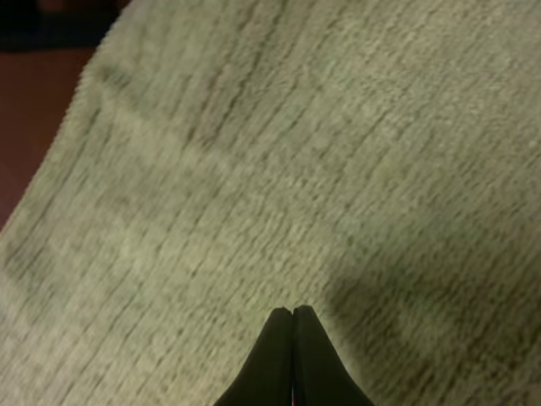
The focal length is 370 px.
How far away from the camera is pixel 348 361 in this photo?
112 millimetres

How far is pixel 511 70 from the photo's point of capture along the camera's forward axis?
0.342ft

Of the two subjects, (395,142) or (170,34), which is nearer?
(395,142)

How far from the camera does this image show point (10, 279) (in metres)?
0.159

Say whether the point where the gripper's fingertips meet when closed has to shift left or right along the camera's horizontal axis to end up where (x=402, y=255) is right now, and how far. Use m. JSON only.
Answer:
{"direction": "right", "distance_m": 0.036}

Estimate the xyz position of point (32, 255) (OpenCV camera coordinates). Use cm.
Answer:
(-9.9, 2.2, 15.6)

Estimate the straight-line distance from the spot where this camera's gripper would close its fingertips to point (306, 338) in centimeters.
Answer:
2.2

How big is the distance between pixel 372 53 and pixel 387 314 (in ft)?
0.272

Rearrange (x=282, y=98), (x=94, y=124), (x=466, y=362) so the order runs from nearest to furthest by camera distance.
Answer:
1. (x=466, y=362)
2. (x=282, y=98)
3. (x=94, y=124)

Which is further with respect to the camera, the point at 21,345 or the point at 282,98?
the point at 21,345

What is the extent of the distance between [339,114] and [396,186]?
3.0 cm

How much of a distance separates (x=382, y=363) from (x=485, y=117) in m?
0.080

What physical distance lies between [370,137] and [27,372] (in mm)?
163

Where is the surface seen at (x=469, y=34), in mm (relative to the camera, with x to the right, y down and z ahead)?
(61, -52, 108)

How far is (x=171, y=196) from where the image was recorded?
5.42 inches

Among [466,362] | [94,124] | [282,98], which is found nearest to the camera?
[466,362]

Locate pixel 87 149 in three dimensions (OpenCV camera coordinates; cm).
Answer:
(-7.4, -2.2, 15.1)

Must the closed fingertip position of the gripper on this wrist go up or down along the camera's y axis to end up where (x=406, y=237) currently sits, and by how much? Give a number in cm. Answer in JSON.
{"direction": "up", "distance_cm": 2.4}

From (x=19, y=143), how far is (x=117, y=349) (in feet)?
0.321

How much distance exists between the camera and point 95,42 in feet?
0.474

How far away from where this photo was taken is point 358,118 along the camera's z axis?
11.8cm

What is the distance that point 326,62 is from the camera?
122 mm

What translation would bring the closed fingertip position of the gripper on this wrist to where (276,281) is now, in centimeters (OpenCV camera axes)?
(-0.2, -0.8, 2.7)

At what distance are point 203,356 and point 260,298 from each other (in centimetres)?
3.0

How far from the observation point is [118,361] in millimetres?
138

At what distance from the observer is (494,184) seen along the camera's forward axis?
0.104 meters

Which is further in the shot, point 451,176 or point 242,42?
point 242,42
